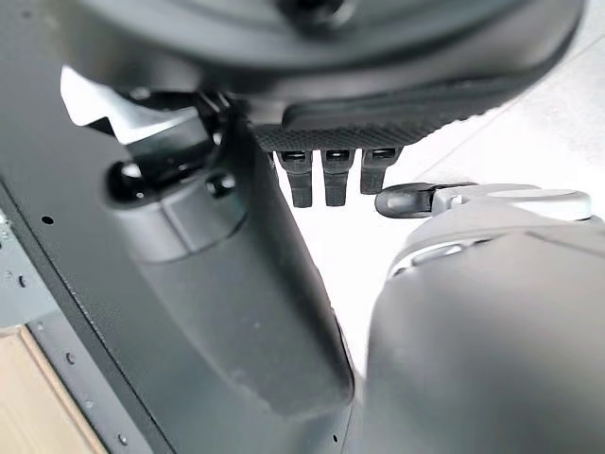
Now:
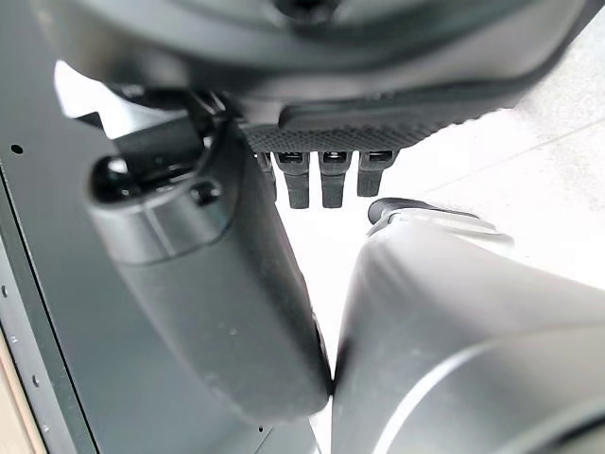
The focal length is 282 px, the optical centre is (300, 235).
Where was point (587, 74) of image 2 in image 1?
hidden
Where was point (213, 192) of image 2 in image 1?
moved
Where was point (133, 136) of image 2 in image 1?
moved
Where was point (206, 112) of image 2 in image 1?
on the gripper
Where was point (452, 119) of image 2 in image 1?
on the gripper
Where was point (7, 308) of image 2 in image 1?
[86, 363]
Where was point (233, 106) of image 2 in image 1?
on the gripper
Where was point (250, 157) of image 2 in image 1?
on the gripper
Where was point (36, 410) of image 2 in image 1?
out of view
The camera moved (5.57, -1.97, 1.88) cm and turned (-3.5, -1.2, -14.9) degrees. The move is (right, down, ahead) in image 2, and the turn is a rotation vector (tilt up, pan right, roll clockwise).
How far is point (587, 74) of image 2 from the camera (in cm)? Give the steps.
Match in image 1: hidden, so can't triangulate
Depth by eye ≈ 47.9 cm
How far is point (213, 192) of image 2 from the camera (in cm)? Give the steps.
Match in image 1: it moved, so can't triangulate
Depth by eye ≈ 5.8 cm
